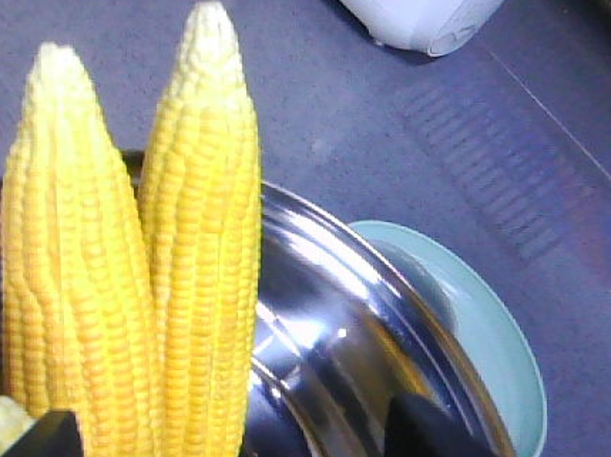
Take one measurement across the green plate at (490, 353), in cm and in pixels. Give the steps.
Physical size ≈ 17.9 cm
Endpoints: (398, 225), (546, 432)
Size in pixels = √((546 - 398)² + (432 - 225)²) = 254 px
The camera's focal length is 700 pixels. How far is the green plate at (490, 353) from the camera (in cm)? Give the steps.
Distance = focal length · physical size / size in pixels = 700 · 17.9 / 254 = 49.3 cm
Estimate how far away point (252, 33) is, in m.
0.660
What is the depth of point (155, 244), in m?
0.251
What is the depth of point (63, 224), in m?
0.212
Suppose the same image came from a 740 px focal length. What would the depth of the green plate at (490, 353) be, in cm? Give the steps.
Distance = focal length · physical size / size in pixels = 740 · 17.9 / 254 = 52.1 cm
